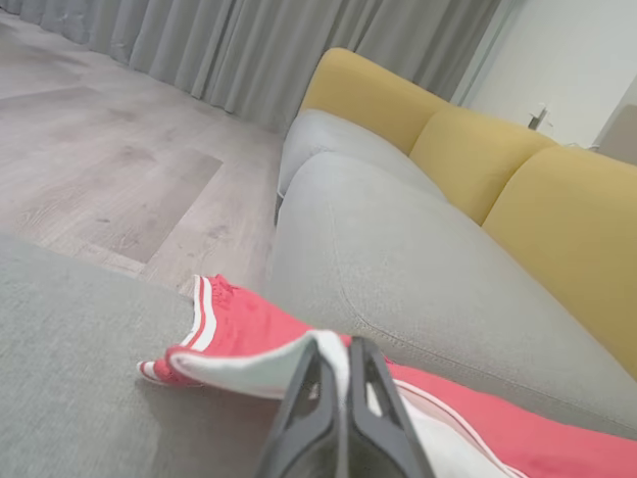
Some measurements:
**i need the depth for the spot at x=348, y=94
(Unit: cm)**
272.4 centimetres

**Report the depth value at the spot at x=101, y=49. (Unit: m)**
3.473 metres

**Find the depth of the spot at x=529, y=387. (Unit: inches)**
22.3 inches

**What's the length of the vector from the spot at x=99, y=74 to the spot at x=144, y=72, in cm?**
72.5 centimetres

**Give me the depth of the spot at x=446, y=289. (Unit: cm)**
67.6 centimetres

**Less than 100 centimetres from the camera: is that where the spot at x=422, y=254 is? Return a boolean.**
true

